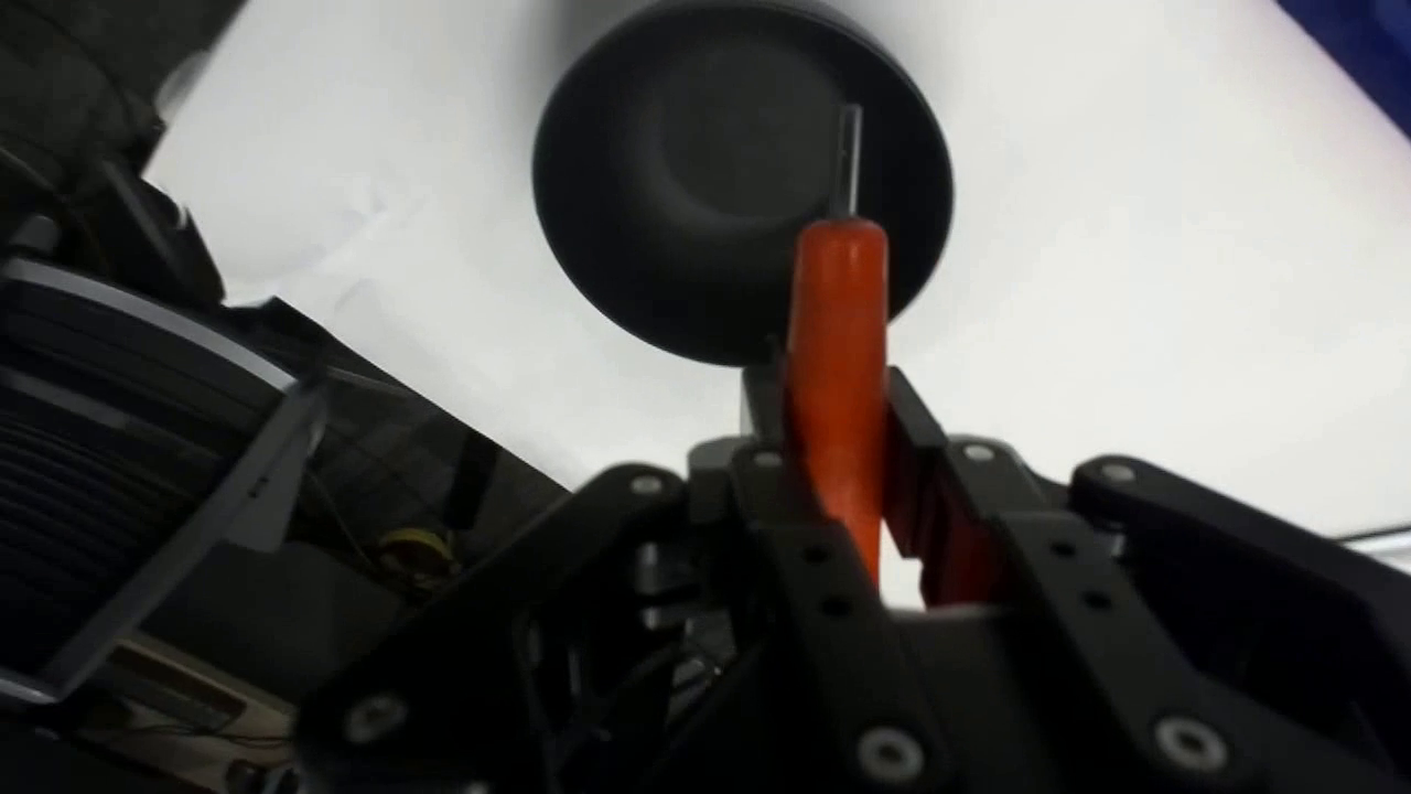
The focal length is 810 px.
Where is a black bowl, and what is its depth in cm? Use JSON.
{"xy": [688, 128], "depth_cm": 37.7}
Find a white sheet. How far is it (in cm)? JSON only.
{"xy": [1153, 318], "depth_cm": 41.9}
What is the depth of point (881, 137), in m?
0.340
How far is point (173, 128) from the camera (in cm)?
42.9
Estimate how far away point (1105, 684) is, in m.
0.076
